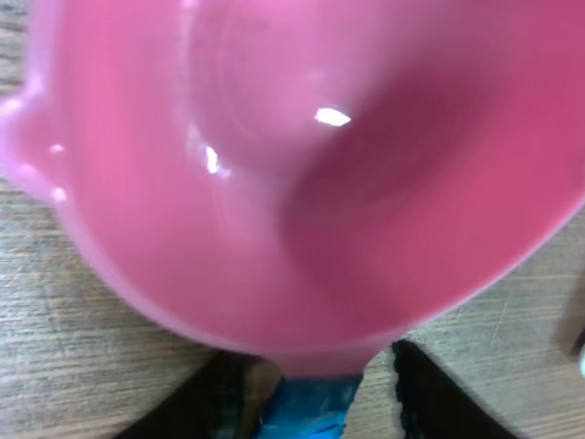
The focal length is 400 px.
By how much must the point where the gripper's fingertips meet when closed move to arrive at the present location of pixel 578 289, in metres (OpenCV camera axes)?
(0.098, -0.008, 0.042)

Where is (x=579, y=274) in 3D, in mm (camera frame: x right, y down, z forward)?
(103, 20, 132)

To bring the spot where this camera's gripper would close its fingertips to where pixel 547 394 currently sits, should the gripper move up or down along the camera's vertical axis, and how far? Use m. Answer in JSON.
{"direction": "down", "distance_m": 0.044}

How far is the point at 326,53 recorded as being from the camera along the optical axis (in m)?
0.070

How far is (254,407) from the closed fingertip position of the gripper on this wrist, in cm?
2.7

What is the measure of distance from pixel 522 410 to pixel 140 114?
0.188 metres

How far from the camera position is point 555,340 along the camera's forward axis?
14.6 centimetres

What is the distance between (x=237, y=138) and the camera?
2.83 inches

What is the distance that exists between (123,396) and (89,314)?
0.025 metres

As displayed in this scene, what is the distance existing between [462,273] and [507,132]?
0.085ft

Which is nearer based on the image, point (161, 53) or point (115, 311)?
point (161, 53)

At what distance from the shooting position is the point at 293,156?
0.076 m

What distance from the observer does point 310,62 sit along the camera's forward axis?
70 millimetres

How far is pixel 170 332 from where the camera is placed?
0.092 meters

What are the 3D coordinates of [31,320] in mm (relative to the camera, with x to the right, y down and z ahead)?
(-51, 20, 81)

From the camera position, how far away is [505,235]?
0.064 meters

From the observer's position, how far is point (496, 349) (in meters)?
0.136

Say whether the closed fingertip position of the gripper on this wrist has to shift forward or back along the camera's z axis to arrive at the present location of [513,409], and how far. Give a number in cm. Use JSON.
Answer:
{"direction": "forward", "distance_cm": 6.6}

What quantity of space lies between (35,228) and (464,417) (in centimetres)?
7.9

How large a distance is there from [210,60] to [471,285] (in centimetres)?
5.7

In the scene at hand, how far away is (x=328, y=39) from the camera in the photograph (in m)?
0.069

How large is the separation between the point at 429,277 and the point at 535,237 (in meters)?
0.018

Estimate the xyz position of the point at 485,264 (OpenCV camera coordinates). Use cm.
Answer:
(3.3, 0.8, 6.5)
